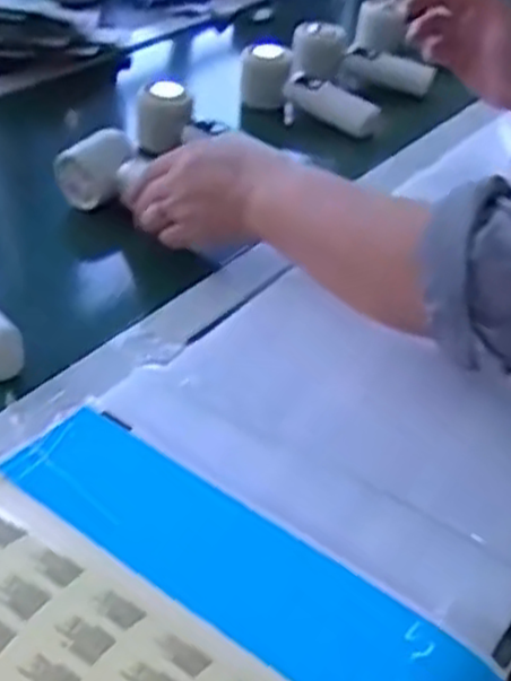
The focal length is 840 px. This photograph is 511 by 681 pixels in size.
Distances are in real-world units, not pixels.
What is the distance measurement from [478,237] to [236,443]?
0.192 m

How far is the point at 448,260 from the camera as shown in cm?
51.9

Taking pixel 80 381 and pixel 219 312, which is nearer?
pixel 80 381

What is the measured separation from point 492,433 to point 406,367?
0.241 ft

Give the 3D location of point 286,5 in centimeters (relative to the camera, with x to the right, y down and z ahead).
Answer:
(4.6, -50.6, 132.6)

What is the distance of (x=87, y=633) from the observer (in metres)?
0.360

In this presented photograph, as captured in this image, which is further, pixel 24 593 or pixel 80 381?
pixel 80 381

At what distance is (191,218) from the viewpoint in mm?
683

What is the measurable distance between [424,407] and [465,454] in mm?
42

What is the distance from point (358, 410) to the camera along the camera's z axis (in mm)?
544

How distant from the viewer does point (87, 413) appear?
21.16 inches

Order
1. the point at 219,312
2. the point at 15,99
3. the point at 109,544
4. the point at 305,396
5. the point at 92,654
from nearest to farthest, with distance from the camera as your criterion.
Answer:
1. the point at 92,654
2. the point at 109,544
3. the point at 305,396
4. the point at 219,312
5. the point at 15,99

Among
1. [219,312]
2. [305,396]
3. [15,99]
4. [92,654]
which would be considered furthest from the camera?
[15,99]

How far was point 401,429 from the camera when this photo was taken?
0.536 m

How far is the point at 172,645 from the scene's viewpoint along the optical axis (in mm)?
366

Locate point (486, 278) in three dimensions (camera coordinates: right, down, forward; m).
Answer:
(0.138, -0.036, 0.514)

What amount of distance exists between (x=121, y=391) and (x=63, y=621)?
0.709ft

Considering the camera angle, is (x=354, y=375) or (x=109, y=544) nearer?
(x=109, y=544)

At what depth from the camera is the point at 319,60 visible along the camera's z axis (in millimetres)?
1048

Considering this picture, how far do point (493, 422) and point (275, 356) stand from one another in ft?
0.491

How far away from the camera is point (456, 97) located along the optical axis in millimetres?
1082

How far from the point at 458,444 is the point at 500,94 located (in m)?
0.428

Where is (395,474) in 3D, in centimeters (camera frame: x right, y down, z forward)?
(8.6, 8.3, 51.6)
